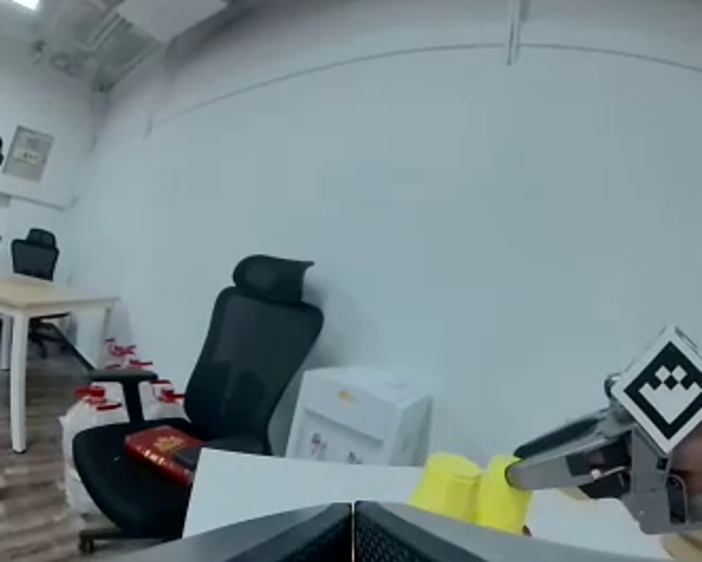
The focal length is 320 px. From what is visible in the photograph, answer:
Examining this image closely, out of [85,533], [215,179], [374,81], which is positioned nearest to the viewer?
[85,533]

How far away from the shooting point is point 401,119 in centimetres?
121.8

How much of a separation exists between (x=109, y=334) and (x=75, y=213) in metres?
2.162

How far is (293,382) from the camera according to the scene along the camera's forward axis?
1.203 m

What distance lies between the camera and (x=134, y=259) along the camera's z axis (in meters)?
2.062

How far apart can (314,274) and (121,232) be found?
197.5 cm

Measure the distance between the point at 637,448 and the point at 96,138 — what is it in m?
4.887

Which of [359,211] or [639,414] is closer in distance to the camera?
[639,414]

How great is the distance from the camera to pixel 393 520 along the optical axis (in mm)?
78

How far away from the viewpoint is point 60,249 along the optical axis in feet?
10.686

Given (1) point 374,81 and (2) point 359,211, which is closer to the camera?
(2) point 359,211

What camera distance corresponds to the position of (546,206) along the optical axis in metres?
0.907

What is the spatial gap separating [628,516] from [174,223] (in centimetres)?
234.6

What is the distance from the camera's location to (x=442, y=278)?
101.6cm

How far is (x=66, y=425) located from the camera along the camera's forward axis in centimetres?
88.2

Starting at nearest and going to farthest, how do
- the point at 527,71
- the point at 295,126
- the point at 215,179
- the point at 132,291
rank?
1. the point at 527,71
2. the point at 295,126
3. the point at 215,179
4. the point at 132,291

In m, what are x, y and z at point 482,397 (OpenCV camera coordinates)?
(0.398, 0.341, 0.876)

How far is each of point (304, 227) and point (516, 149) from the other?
839 mm

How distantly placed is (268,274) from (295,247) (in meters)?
0.237

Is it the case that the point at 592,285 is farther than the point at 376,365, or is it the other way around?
the point at 376,365

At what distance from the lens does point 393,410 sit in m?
0.704

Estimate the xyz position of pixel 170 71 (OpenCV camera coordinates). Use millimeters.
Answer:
(-1576, -1933, 2493)

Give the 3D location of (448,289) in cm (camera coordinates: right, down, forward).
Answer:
(30.9, 2.2, 99.9)
